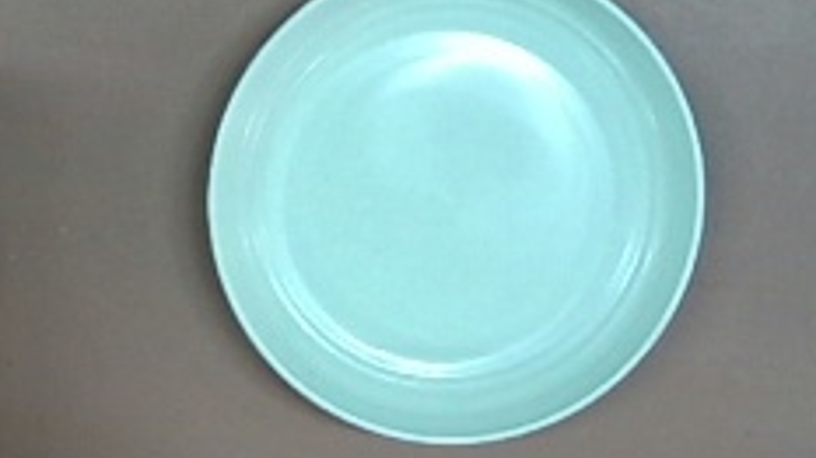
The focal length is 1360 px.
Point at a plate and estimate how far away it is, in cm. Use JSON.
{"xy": [460, 162], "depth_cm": 55.7}
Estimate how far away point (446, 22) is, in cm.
54.5
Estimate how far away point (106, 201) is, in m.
0.565
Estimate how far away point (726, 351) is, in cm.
57.7
